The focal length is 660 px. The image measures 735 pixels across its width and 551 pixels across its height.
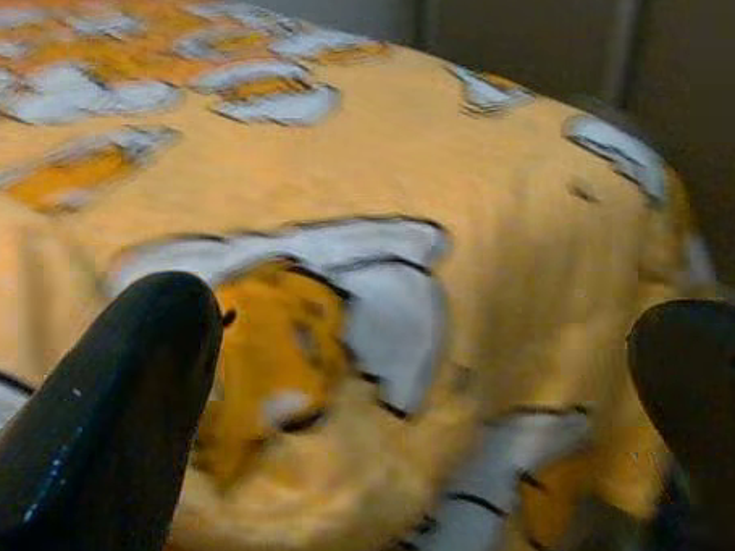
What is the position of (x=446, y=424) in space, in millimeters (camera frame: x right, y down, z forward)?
(57, 108, 476)

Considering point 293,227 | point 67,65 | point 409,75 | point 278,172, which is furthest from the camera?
point 67,65

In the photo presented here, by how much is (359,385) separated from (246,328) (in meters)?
0.087

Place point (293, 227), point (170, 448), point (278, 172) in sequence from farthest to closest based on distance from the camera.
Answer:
point (278, 172)
point (293, 227)
point (170, 448)

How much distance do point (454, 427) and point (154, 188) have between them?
306mm

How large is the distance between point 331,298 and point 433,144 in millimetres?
223

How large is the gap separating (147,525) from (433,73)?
2.518 ft

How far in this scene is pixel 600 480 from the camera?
607mm

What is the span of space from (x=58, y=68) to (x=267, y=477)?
0.733m

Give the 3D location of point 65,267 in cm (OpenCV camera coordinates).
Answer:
(-18.3, -0.5, 40.0)

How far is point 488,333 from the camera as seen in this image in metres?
0.495

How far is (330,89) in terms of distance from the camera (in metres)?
0.750

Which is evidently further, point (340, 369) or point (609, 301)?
point (609, 301)

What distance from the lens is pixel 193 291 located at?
0.096 metres

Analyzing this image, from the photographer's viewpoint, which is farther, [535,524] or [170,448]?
[535,524]

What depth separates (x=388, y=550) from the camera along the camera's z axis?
447 millimetres

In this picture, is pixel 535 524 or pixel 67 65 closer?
pixel 535 524

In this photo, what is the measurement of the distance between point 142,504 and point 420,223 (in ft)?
1.435

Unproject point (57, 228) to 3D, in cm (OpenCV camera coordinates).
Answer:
(-20.9, -3.1, 44.4)

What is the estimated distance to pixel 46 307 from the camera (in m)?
0.374

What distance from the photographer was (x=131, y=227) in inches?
18.97

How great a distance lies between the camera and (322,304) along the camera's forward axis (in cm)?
43.6

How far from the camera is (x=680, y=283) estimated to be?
0.609 meters
